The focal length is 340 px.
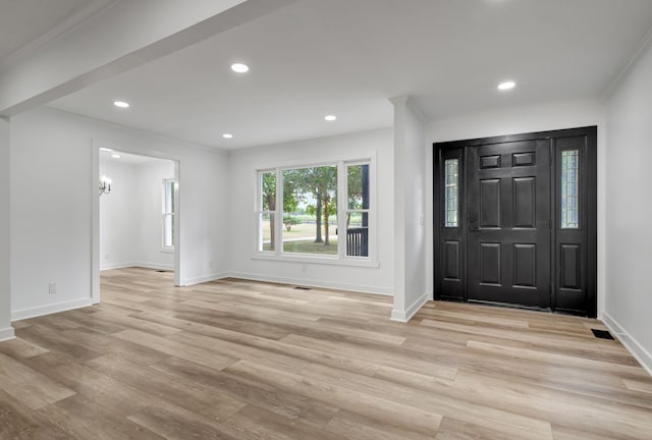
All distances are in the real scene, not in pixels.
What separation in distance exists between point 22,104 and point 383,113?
375cm

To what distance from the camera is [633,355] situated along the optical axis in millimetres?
2857

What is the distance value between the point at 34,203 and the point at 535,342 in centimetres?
566

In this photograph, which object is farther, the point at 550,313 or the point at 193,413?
the point at 550,313

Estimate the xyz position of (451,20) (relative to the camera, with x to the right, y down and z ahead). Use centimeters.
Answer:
(88, -139, 239)

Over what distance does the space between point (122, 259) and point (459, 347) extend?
8153 mm

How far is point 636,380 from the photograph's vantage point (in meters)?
2.44

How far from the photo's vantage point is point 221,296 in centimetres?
517

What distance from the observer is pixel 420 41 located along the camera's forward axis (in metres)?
2.68

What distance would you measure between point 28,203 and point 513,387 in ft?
17.2

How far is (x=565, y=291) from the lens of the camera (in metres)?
4.15

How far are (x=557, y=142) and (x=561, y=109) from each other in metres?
0.38

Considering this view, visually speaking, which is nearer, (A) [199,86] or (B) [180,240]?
(A) [199,86]

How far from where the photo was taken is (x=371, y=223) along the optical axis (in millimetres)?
5422

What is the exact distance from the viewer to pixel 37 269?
13.5 feet

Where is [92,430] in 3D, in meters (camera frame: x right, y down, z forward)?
(-1.27, 1.14, 1.86)

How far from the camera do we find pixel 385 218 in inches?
208

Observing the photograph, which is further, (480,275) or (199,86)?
(480,275)

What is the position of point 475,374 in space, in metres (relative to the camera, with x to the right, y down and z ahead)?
(1.11, 1.14, 2.55)

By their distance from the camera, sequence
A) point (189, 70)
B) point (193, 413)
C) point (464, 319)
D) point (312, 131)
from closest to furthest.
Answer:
point (193, 413) → point (189, 70) → point (464, 319) → point (312, 131)

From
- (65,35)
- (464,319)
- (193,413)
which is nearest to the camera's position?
(193,413)

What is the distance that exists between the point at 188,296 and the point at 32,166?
254 cm

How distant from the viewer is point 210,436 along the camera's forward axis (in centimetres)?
181
